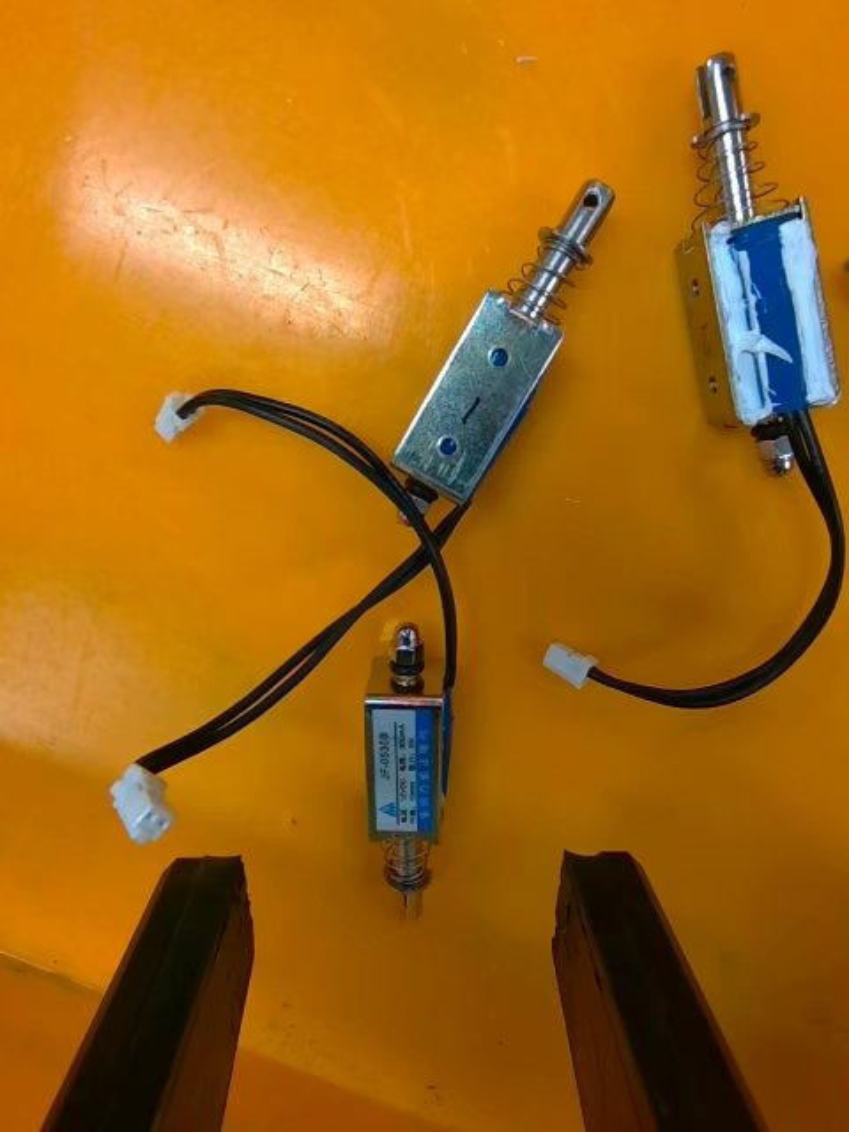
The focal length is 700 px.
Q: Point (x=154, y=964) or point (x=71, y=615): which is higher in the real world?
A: point (x=154, y=964)
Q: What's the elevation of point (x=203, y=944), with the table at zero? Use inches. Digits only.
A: 2.1
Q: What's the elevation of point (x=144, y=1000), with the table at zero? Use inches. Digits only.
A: 2.4
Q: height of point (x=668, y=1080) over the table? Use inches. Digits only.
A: 2.7
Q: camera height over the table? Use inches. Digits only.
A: 4.8
